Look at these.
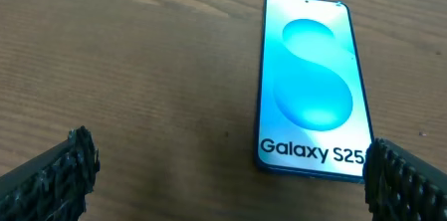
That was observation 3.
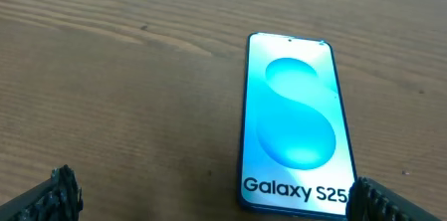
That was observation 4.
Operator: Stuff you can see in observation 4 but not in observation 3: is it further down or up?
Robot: up
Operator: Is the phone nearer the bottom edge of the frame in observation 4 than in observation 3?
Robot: yes
